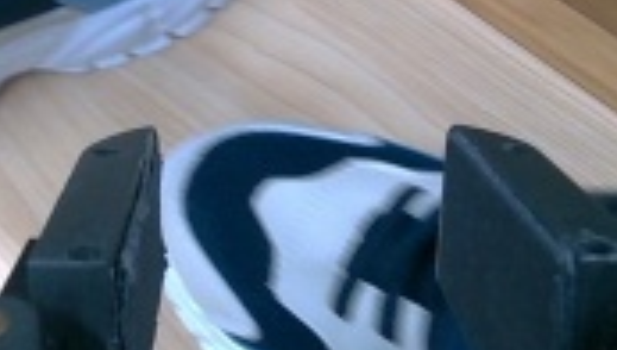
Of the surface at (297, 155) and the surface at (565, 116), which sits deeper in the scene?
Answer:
the surface at (565, 116)
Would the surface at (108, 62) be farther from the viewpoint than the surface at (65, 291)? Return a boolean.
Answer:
true
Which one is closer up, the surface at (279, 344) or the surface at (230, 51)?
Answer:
the surface at (279, 344)
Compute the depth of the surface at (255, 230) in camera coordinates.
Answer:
around 22.1 centimeters
